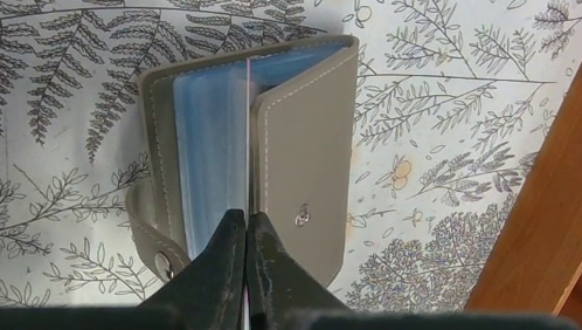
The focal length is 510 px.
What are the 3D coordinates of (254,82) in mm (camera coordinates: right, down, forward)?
(-12, -27, 165)

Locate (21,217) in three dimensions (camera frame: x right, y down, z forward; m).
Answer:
(-0.092, 0.018, 0.165)

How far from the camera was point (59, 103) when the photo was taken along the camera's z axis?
155mm

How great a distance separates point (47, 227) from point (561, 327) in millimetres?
172

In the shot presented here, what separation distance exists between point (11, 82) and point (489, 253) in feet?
0.960

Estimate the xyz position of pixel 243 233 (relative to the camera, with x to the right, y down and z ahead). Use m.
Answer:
(-0.012, 0.017, 0.124)

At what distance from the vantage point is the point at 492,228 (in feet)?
1.051

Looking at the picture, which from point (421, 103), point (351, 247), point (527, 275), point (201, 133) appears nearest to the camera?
point (201, 133)

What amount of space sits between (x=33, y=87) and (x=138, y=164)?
45 mm

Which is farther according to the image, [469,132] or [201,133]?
[469,132]

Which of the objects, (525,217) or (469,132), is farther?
(525,217)

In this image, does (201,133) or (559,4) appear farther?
(559,4)

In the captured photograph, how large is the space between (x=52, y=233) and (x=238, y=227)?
86mm

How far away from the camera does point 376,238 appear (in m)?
0.268

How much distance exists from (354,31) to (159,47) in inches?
3.10

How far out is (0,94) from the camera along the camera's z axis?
14.5 centimetres

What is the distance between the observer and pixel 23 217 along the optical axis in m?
0.166

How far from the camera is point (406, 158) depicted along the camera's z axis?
251 mm

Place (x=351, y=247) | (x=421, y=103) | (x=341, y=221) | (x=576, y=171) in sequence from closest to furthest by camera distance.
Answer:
(x=341, y=221) < (x=421, y=103) < (x=351, y=247) < (x=576, y=171)

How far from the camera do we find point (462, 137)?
0.868 ft

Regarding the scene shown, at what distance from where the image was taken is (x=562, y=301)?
0.975 ft

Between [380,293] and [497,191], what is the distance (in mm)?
90

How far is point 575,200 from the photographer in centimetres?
28.9
